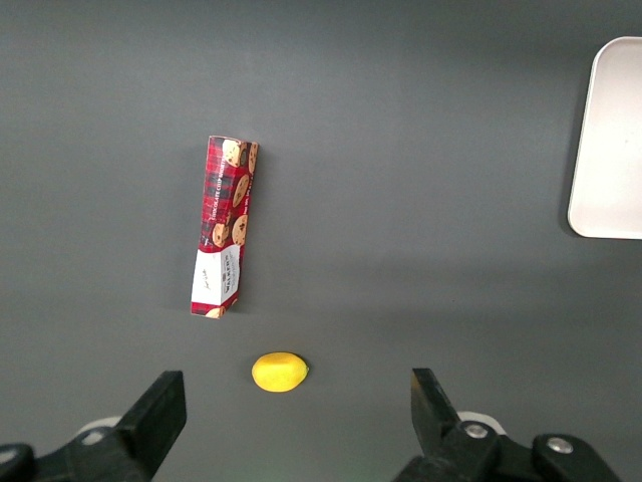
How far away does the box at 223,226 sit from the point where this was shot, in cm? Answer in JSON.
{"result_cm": 49.1}
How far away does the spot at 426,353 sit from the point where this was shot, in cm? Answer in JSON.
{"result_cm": 60.3}
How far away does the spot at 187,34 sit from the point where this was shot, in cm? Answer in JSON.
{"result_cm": 51.1}
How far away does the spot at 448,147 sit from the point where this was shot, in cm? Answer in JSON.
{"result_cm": 54.3}
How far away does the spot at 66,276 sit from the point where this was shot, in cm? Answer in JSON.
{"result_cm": 57.1}
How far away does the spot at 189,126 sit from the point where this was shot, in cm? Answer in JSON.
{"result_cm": 53.2}
